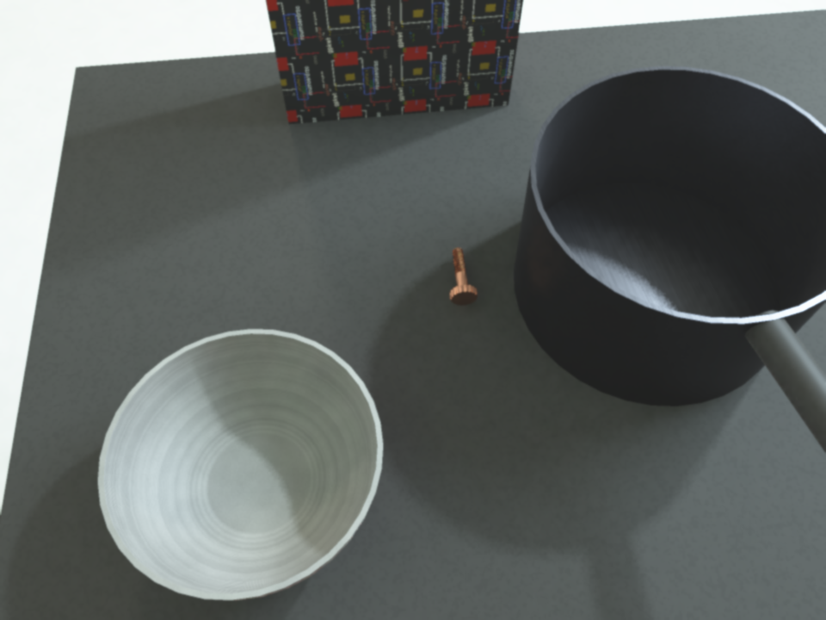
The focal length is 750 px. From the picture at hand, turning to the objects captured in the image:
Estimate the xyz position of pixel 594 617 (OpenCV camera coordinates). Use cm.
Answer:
(10.4, 17.7, 43.3)

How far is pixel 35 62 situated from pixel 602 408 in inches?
72.82

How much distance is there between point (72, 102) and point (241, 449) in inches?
14.40

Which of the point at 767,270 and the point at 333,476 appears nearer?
the point at 333,476

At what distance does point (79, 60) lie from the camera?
1.86m

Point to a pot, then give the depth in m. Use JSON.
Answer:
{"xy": [678, 237], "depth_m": 0.569}

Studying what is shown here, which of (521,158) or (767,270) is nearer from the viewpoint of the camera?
(767,270)

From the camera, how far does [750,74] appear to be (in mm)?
668

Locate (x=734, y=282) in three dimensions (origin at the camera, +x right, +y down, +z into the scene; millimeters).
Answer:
(234, -20, 548)

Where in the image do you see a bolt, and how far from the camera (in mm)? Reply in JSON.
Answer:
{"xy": [462, 288], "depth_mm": 527}

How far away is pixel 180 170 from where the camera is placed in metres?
0.61

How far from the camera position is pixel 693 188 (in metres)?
0.58

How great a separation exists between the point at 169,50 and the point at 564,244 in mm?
1723

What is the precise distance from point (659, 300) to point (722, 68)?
0.27 meters

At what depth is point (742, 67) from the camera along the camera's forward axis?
0.67m

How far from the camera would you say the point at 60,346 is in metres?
0.52

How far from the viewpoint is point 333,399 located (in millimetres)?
475

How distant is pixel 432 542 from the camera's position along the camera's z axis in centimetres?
45.5

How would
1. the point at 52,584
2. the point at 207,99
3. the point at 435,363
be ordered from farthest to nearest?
the point at 207,99 → the point at 435,363 → the point at 52,584
